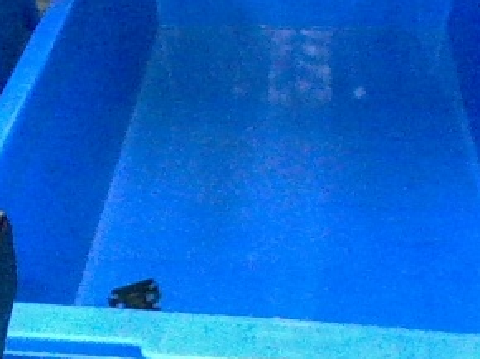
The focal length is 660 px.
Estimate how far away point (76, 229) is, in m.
0.491
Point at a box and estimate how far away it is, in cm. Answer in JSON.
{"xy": [275, 341], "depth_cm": 26.7}
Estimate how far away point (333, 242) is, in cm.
51.8
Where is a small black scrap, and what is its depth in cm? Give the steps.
Pixel: (136, 295)
Edge pixels: (110, 294), (159, 294)
Apparent span = 159 - 110 = 49 px
True span ~ 3.6 cm
Depth = focal length * true span / apparent span = 660 * 3.6 / 49 = 48.5 cm
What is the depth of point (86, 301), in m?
0.476
